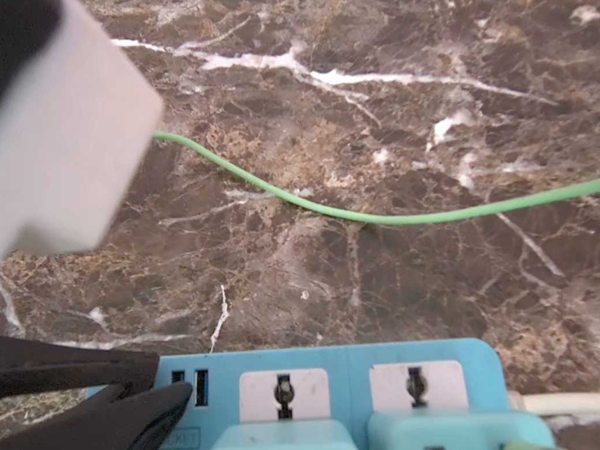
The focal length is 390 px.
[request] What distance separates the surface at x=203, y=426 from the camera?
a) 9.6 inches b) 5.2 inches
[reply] b
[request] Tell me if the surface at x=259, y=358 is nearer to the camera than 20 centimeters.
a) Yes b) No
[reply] a
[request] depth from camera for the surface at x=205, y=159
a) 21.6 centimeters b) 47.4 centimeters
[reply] a
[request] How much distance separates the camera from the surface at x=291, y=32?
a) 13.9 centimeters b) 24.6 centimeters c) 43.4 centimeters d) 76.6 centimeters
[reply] b
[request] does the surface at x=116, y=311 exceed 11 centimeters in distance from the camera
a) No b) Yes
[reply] b
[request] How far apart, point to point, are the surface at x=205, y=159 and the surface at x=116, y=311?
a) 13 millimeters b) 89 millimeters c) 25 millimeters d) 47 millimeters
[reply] b
